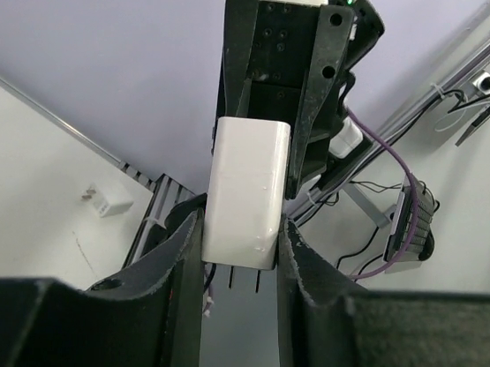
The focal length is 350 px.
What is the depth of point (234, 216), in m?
0.135
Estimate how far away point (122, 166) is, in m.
0.721
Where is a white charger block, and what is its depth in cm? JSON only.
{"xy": [246, 186], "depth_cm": 13.7}
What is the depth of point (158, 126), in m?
0.738
